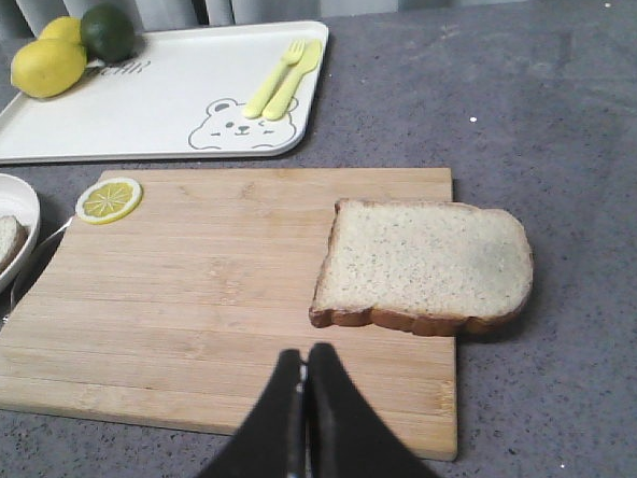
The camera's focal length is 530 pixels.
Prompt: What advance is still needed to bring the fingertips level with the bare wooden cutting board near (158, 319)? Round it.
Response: It's 24 cm.

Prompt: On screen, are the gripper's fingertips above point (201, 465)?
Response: Yes.

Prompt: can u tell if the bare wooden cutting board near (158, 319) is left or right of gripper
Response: I'm going with left.

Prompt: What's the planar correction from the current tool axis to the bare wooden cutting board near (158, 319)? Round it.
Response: It's 11 cm to the left and 12 cm down in the gripper's frame.

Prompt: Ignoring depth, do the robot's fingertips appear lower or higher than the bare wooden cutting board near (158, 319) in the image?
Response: The robot's fingertips are lower in the image.

